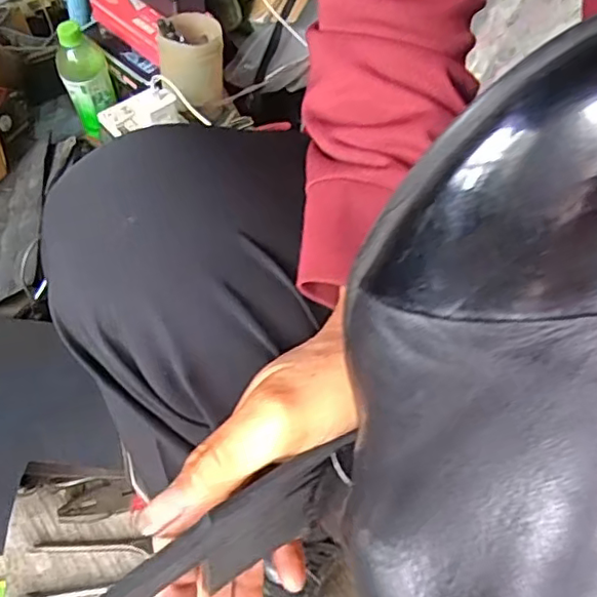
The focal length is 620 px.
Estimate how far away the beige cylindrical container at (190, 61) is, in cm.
77.4
